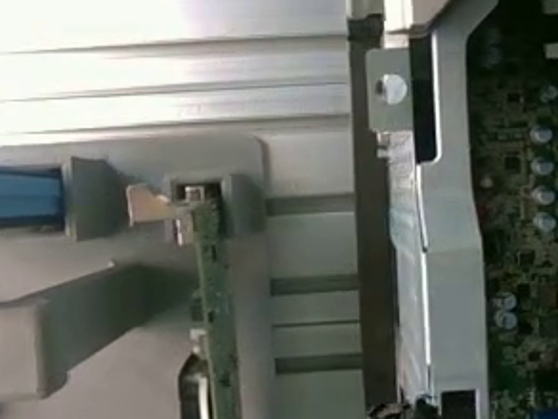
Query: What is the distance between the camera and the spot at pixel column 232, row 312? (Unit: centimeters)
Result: 35.1cm from the camera.
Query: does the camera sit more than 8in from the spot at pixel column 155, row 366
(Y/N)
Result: Y
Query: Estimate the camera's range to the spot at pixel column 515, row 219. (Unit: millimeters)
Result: It's 348mm away.
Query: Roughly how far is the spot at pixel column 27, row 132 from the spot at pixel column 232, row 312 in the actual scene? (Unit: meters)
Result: Somewhere around 0.138m.
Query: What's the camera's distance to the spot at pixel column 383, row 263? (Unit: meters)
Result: Around 0.355m.
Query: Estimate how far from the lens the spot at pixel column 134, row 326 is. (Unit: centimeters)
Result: That's 37.2cm.
